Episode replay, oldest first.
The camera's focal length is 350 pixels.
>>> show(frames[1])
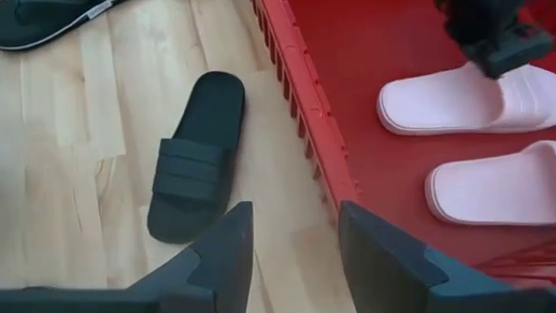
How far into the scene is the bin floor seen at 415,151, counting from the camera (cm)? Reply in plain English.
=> From the lens, the bin floor seen at 415,151 is about 47.6 cm away.
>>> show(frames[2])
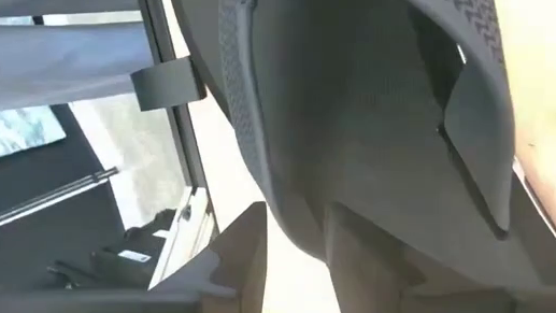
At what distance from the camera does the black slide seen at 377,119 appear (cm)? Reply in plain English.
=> The estimated depth of the black slide seen at 377,119 from the camera is 13.8 cm.
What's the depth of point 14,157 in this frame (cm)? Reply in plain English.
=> Point 14,157 lies at roughly 157.8 cm from the camera.
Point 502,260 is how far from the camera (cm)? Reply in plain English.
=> In this image, the depth of point 502,260 is roughly 13.7 cm.
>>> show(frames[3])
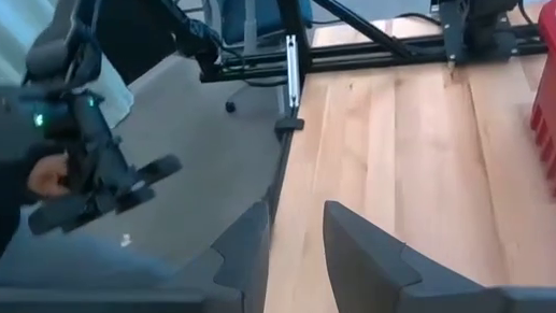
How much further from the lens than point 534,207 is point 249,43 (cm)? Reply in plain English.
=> Point 249,43 sits deeper in the scene than point 534,207, by 103.7 cm.
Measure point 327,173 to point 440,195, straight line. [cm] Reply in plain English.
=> Measured in 3D, the distance from point 327,173 to point 440,195 is 18.8 cm.
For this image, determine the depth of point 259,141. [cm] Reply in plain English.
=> By my estimate, point 259,141 is 192.9 cm from the camera.
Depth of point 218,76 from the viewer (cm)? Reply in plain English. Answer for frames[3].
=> The depth of point 218,76 is 89.8 cm.
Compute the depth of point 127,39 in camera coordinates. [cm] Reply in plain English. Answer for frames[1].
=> The camera sees point 127,39 at a depth of 53.7 cm.
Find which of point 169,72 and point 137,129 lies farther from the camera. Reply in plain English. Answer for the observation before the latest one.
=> Of point 169,72 and point 137,129, the one farther from the camera is point 137,129.
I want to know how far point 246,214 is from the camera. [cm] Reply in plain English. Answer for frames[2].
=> Point 246,214 lies at roughly 9.4 cm from the camera.
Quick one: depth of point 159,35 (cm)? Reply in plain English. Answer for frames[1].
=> The distance from the camera to point 159,35 comes out to 54.1 cm.
